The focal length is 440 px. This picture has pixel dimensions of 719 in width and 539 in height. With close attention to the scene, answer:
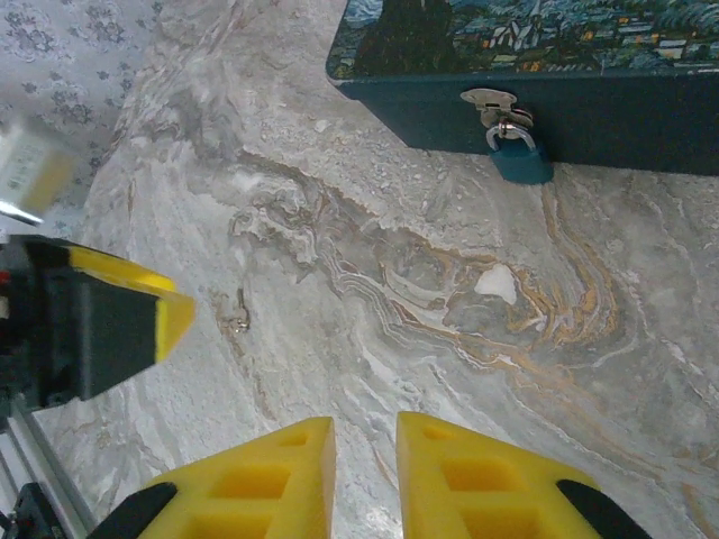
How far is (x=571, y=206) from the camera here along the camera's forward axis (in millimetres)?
205

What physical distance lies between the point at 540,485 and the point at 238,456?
0.05 meters

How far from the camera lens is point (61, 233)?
0.59m

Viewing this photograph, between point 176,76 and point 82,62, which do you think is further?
point 82,62

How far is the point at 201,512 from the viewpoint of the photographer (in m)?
0.06

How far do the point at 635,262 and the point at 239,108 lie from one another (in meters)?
0.33

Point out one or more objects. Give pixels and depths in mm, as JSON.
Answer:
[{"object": "padlock", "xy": [520, 157], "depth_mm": 198}, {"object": "blue box", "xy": [629, 118], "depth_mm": 154}]

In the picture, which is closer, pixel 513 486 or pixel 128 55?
pixel 513 486

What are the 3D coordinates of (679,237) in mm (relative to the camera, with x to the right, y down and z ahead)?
(130, -13, 177)

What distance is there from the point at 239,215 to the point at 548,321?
9.68 inches

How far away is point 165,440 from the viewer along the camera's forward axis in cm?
33.7

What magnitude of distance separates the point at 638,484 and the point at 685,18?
0.16 metres

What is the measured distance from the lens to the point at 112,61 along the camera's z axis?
0.58 meters

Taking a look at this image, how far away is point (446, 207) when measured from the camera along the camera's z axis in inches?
9.57

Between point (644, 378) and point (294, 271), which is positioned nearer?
point (644, 378)

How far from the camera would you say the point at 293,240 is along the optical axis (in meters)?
0.31

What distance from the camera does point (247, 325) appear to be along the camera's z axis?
1.031 ft

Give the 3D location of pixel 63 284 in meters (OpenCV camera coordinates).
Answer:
(-0.131, 0.006, 0.191)
